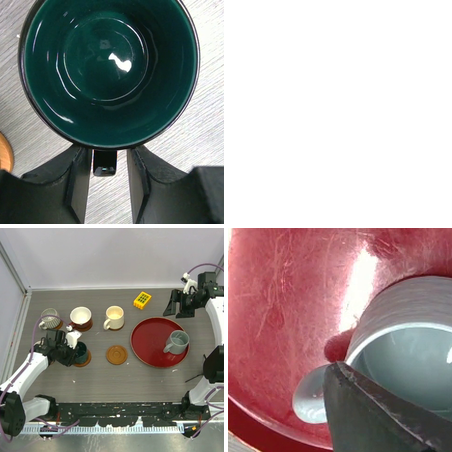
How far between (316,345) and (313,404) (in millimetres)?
75

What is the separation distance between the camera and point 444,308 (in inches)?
10.50

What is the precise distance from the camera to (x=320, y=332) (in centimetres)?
35.8

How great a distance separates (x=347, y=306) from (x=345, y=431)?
8.80 inches

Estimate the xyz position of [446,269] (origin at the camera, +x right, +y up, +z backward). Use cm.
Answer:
(6.8, 4.7, -32.3)

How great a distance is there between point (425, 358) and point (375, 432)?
23.6 cm

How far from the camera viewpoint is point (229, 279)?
361 mm

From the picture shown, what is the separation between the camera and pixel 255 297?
14.21 inches

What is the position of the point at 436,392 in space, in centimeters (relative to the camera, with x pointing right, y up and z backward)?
(6.3, -3.6, -33.7)

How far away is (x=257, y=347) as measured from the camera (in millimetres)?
375

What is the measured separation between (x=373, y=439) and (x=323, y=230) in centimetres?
24.8

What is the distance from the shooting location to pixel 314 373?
325 mm

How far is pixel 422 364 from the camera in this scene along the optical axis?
1.103 feet

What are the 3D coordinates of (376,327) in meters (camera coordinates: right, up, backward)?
(0.019, 0.008, -0.265)

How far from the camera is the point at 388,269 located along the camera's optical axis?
33.1cm

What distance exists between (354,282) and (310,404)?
98 mm

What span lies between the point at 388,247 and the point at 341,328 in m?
0.070

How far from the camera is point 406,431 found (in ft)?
0.302
